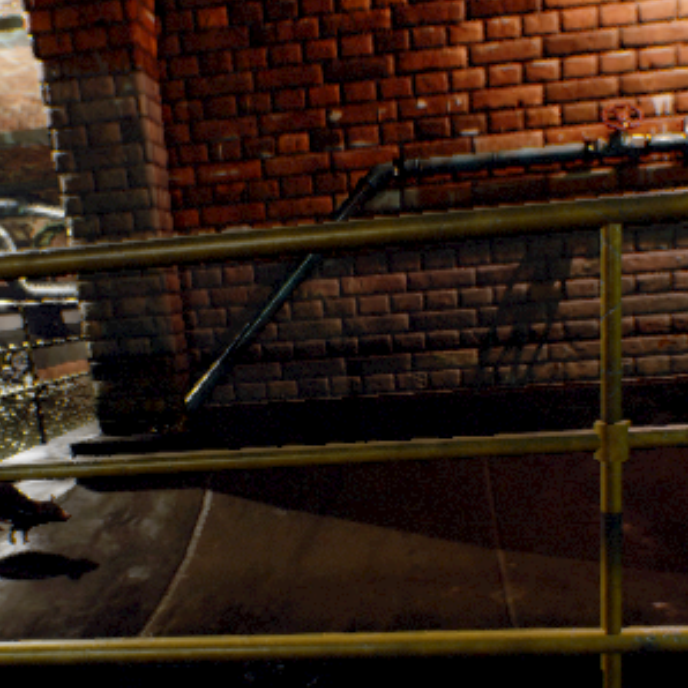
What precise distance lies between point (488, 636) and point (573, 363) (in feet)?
7.62

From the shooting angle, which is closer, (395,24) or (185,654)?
(185,654)

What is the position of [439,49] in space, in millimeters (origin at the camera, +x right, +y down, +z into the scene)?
(413, -1231, 3407)

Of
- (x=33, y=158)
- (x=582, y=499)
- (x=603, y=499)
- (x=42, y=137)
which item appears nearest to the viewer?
(x=603, y=499)

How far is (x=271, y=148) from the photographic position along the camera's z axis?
3.51m

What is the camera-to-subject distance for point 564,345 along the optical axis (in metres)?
3.44

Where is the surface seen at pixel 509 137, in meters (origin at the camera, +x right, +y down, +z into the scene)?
(0.72, -0.87, 3.40)

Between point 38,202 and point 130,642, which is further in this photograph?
point 38,202

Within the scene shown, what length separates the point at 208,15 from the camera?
350 centimetres

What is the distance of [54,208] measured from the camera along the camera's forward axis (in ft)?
77.3

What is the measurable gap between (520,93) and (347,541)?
2057 millimetres

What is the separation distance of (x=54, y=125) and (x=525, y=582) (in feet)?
9.03

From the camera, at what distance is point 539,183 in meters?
3.40

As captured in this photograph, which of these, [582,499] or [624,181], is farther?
[624,181]

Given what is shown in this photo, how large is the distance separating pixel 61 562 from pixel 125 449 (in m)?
0.61

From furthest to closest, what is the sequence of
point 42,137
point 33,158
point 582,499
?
point 33,158 > point 42,137 > point 582,499

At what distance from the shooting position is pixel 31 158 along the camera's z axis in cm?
1786

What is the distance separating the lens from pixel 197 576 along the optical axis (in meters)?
2.78

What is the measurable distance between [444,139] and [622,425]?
7.94 ft

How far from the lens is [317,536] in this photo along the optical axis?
116 inches

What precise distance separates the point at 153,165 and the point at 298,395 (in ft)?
3.98

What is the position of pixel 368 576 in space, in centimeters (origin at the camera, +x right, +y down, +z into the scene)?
(9, 88, 267)

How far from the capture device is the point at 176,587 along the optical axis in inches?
107
